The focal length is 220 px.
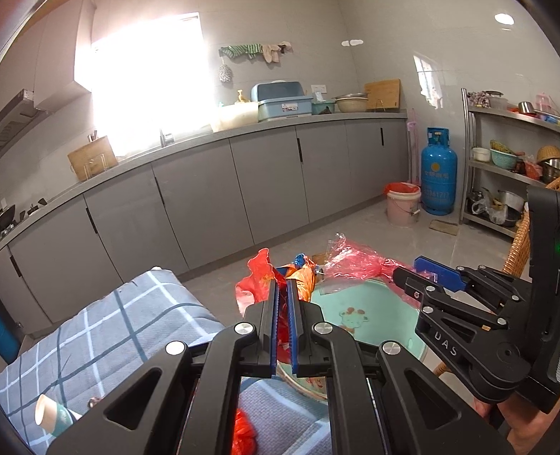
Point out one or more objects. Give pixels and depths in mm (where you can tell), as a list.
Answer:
- paper cup (52, 418)
- checked blue cloth (102, 336)
- bin (373, 311): 344 mm

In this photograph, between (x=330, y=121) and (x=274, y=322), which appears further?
(x=330, y=121)

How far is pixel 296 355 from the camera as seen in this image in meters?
0.068

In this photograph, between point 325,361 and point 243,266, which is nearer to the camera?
point 325,361

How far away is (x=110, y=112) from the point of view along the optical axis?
1.071m

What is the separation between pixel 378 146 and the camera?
154.9 centimetres

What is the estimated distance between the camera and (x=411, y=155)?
1.676 m

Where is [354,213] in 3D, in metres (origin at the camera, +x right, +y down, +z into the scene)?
(0.584, -0.110, 1.649)

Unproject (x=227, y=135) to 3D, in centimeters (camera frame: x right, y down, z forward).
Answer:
(-27.1, -47.3, 104.0)

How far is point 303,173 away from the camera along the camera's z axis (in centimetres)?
133.3

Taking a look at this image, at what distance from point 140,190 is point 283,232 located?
35.20 inches

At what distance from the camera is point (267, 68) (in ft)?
4.877

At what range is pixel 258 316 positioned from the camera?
0.090 metres

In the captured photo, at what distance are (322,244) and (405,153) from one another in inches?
50.36

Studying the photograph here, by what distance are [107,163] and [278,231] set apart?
128.1 centimetres

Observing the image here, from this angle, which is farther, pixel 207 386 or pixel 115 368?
pixel 115 368

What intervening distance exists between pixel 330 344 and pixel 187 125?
1696mm

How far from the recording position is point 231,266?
1.318 metres
